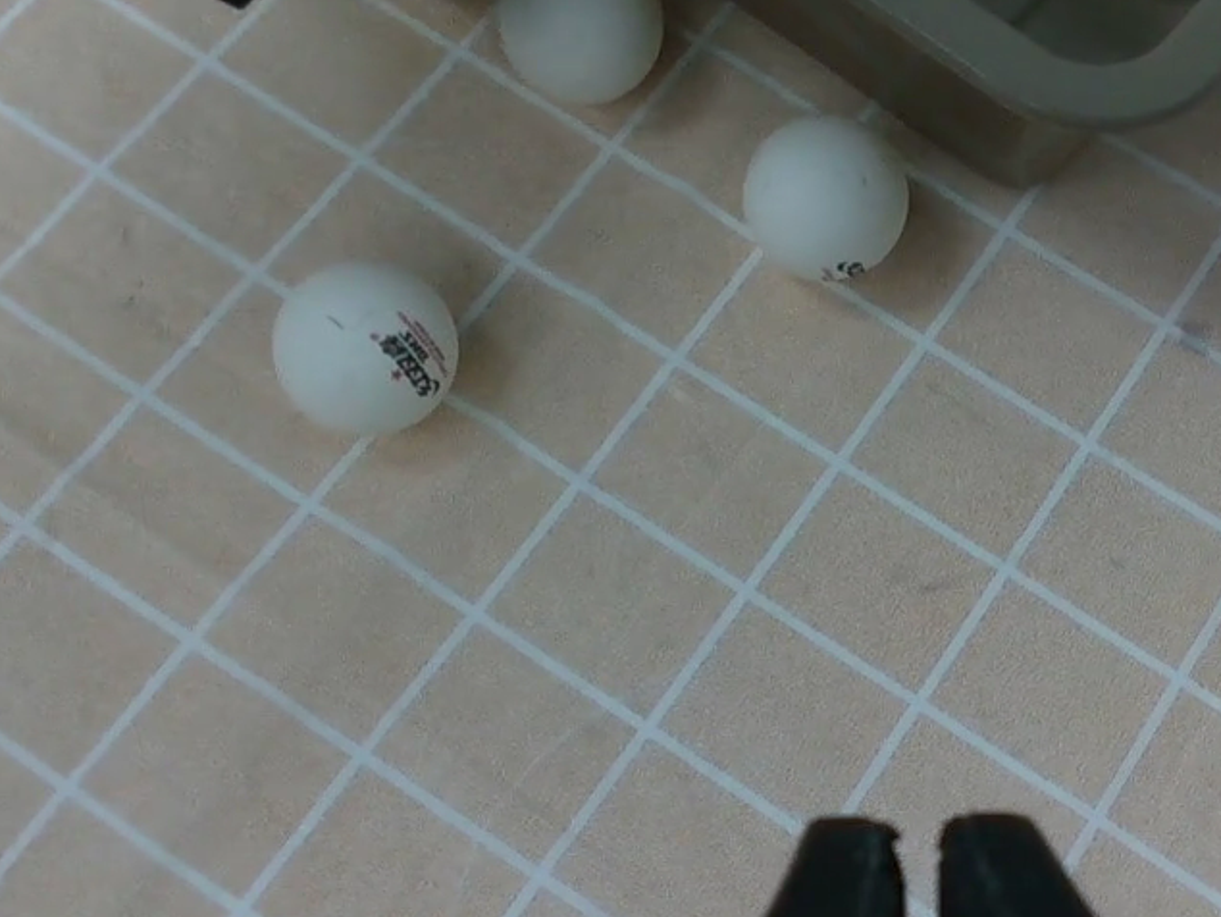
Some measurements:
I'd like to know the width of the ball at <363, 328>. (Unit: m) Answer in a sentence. A gripper closing on the ball at <363, 328> needs an opening of about 0.039 m.
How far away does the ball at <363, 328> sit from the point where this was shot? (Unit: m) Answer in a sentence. The camera sees the ball at <363, 328> at a depth of 0.381 m.
